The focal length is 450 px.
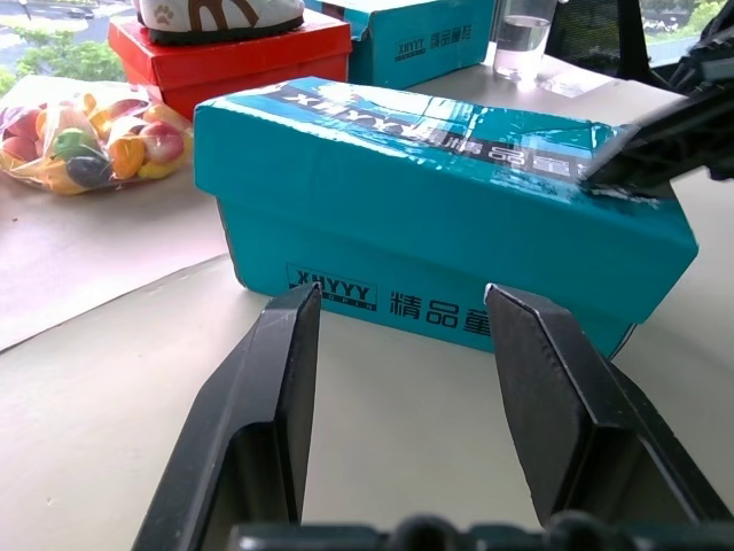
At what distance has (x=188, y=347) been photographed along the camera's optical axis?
22.9 centimetres

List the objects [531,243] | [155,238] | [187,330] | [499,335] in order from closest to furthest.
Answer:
1. [499,335]
2. [531,243]
3. [187,330]
4. [155,238]

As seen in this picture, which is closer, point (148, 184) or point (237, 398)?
point (237, 398)

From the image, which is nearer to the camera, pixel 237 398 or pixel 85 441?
pixel 237 398

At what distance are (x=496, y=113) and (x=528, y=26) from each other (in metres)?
0.352

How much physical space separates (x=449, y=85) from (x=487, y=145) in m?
0.361

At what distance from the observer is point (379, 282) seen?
0.218m

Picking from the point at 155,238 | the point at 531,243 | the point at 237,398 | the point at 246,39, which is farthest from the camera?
the point at 246,39

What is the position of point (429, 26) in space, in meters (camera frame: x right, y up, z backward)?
(0.071, 0.270, -0.482)

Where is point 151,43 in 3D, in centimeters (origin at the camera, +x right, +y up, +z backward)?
(-16.7, 18.4, -35.1)

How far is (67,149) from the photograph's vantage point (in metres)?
0.297

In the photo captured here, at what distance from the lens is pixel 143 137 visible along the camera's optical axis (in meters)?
0.306

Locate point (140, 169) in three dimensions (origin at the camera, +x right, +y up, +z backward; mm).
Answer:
(-155, 74, -310)

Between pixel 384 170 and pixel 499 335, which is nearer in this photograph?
pixel 499 335

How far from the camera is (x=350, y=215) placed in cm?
19.5

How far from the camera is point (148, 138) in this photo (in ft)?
1.008

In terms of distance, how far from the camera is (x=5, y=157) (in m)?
0.307

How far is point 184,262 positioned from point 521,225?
0.198 meters

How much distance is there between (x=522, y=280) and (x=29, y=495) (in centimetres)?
21.5

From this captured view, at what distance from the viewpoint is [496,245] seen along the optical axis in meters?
0.182

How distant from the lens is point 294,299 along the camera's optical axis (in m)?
0.085

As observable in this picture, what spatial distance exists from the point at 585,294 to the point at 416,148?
92mm

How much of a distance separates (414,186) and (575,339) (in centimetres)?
12.0
